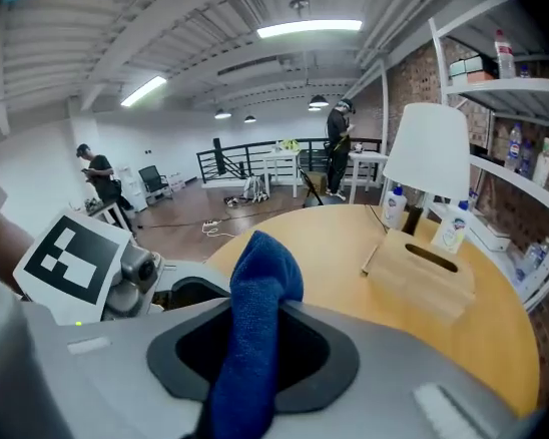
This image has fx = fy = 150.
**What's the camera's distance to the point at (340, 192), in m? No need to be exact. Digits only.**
2.5

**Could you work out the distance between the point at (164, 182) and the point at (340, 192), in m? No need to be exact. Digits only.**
4.0

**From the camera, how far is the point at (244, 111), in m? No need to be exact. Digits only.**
4.1

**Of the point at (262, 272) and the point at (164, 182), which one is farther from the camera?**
point at (164, 182)

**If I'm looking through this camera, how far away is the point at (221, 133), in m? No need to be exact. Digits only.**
4.5

